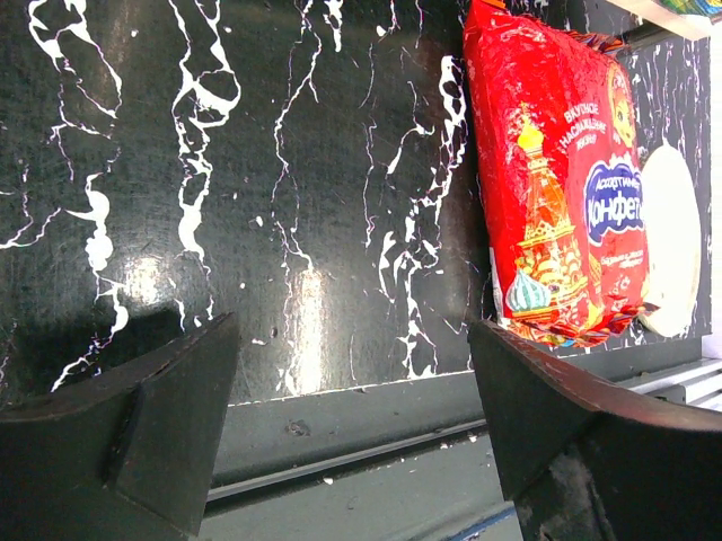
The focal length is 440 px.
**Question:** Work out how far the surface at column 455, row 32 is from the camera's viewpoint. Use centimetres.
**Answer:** 28.2 cm

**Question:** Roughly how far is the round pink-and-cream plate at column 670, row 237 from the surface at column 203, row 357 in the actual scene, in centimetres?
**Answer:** 55.0 cm

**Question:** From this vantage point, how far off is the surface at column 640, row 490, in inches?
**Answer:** 2.5 in

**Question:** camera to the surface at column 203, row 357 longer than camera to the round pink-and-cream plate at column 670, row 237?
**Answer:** No

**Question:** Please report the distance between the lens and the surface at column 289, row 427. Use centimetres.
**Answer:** 22.2 cm

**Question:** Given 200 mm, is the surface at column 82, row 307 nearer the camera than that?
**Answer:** Yes

